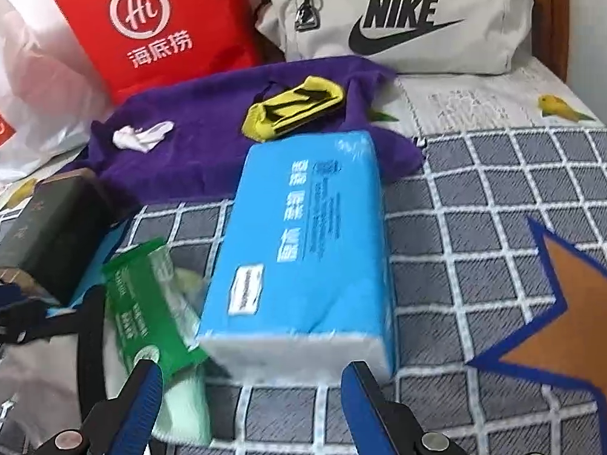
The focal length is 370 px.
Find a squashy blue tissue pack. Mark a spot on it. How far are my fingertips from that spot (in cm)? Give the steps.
Where the fingertips would meet: pixel (254, 374), depth ≈ 12.9 cm
Squashy blue tissue pack: pixel (305, 248), depth ≈ 18.0 cm
Ahead = object depth - fingertip depth = 18.0 - 12.9 = 5.1 cm
Right of the fingertips ≈ 2.5 cm
Down from the fingertips ≈ -4.8 cm
Distance = √(ahead² + right² + down²) = √(5.1² + 2.5² + (-4.8)²) = 7.4 cm
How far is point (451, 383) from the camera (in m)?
0.17
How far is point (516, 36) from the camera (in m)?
0.31
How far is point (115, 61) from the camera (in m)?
0.45
